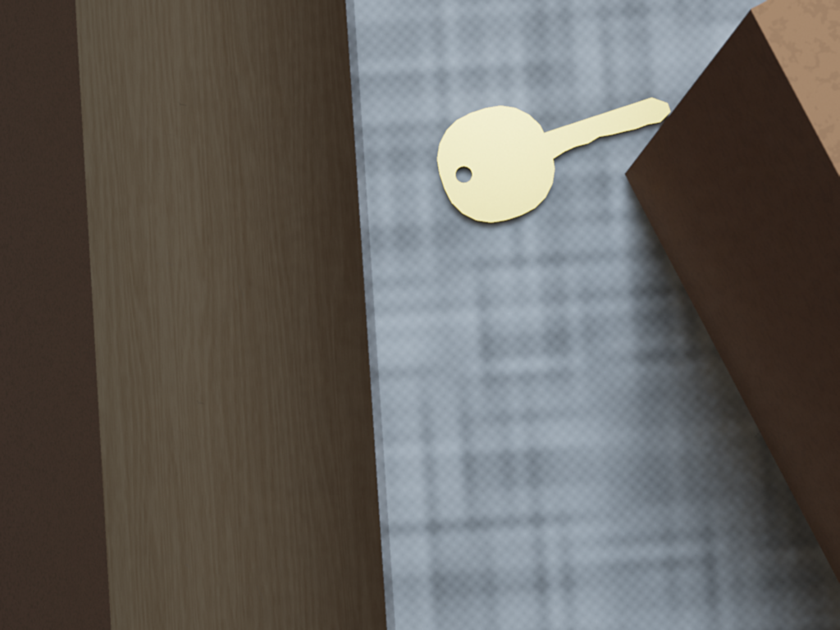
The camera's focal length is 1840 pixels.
From where this photo was taken, how far away is the key @ (520,156)?
A) 16.6 in
B) 25.7 in
A

Point (108,208) — depth?
A) 79.7 in
B) 46.1 in
B

depth check: point (625,191) beyond point (141,576)?
A) Yes
B) No
B

Where along the depth axis is point (617,114), counting from the camera?
A) 16.7 in
B) 8.7 in
A

Say whether point (712,101) sits closer to the lens than point (185,531) does.
A) No
B) Yes
B

need distance point (712,101) to point (185,531)
A) 18.1 in
B) 132.7 in
C) 68.3 in
D) 35.1 in
D

How far is point (645,109) from me, looking through this camera?
A) 16.7 in
B) 8.1 in
A

So how far is point (108,208) from point (141,576)?
A) 9.2 in
B) 5.9 in
C) 3.8 in
A

